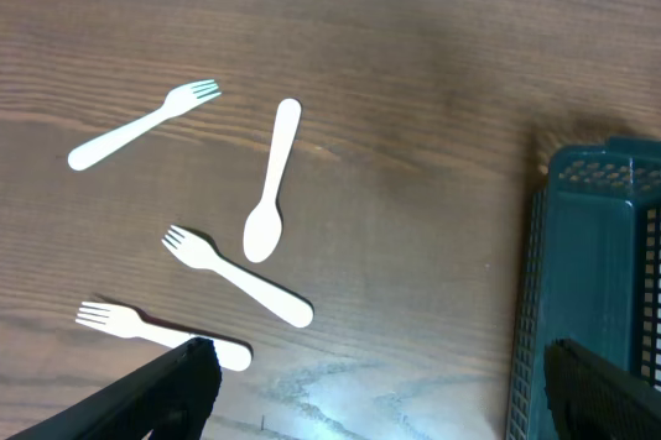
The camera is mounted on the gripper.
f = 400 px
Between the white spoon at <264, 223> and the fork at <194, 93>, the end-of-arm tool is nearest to the white spoon.
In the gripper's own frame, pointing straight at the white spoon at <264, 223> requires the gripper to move down.
